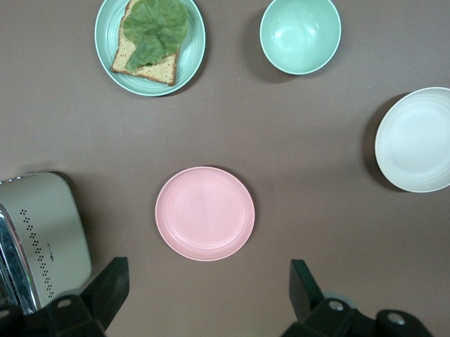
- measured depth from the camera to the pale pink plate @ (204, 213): 0.559 meters
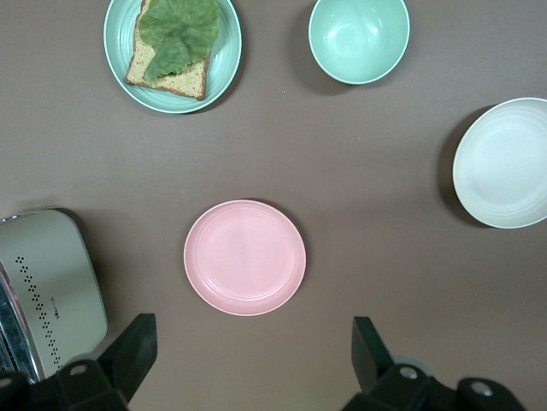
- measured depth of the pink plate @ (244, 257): 0.554 meters
